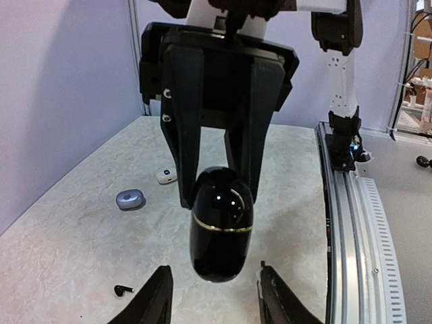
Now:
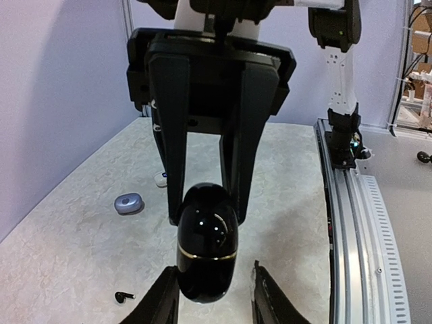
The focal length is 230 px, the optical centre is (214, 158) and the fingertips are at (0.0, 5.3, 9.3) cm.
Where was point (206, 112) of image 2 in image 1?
[212, 106]
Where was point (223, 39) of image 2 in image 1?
[233, 36]
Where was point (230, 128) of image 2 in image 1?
[237, 121]
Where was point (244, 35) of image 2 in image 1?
[252, 34]
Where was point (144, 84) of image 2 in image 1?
[155, 76]
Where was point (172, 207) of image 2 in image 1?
[186, 187]
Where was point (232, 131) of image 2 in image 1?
[240, 124]
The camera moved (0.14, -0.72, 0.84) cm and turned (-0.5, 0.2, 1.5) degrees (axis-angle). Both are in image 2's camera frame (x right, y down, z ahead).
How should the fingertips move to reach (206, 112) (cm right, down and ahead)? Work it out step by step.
In image 1: (212, 106)
Lens distortion: small
With the camera's turn undone = (212, 106) rotated by (0.5, -0.2, -1.5) degrees = (210, 104)
Disparity in y = 104 - 112 = -8 px, too small to triangulate
Depth by eye ≈ 14.9 cm
Right of the camera = (x - centre x) * depth / focal length = (206 - 214) * 14.9 / 230 = -0.5 cm
Down from the camera = (y - centre y) * depth / focal length = (112 - 158) * 14.9 / 230 = -3.0 cm
Offset = (right, down, depth) - fingertips = (-0.5, -3.0, 14.9) - (0.0, 5.3, 9.3) = (-0.5, -8.3, 5.6) cm
Is that point where the fingertips would close? no
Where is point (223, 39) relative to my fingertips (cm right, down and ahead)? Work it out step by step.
In image 1: (233, 36)
Lens distortion: too large to triangulate
Depth by eye ≈ 11.8 cm
Right of the camera ≈ 0.5 cm
Down from the camera ≈ -6.7 cm
Offset = (right, down, depth) - fingertips = (0.5, -6.7, 11.8) - (0.0, 5.3, 9.3) = (0.5, -12.0, 2.5) cm
Is that point where the fingertips would close? no
